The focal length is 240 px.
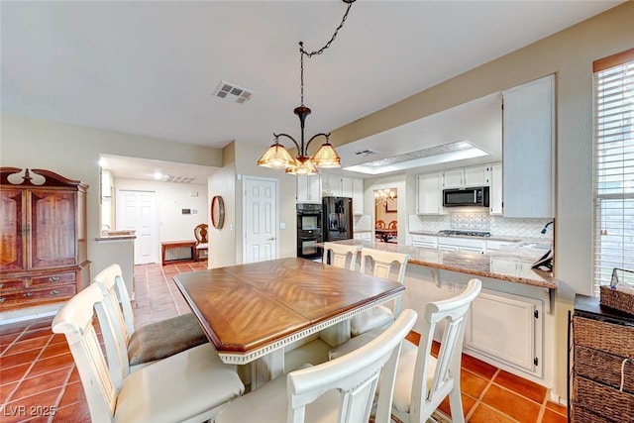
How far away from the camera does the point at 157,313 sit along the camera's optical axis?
315cm

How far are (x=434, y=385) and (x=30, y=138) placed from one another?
16.3 feet

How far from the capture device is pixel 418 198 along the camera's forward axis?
5.41m

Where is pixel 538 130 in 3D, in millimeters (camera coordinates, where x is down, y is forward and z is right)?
(-586, 1723, 1596)

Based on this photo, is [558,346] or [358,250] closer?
[558,346]

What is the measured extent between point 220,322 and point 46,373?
2.05 metres

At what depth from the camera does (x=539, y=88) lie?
5.67 ft

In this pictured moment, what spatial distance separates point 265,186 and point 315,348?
10.6 feet

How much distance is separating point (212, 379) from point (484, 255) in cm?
265

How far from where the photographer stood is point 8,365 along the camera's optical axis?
2.05 meters

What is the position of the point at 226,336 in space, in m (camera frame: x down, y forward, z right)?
(0.53, 1.02, -0.39)

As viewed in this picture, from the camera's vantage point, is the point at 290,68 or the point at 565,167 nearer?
the point at 565,167

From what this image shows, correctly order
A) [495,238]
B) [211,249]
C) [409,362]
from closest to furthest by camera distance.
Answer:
[409,362] → [495,238] → [211,249]

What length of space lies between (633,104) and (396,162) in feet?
11.8

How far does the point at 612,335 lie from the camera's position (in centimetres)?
114

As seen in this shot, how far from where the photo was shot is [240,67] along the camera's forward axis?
6.67ft

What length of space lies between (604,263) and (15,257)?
529cm

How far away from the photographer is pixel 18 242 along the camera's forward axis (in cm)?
267

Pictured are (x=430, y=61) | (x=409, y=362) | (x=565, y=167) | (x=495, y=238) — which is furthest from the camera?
(x=495, y=238)

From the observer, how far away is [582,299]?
139 centimetres

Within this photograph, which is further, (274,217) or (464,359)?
(274,217)

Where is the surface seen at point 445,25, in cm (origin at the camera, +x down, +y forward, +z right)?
(-123, 158, 85)

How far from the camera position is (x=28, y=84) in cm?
228
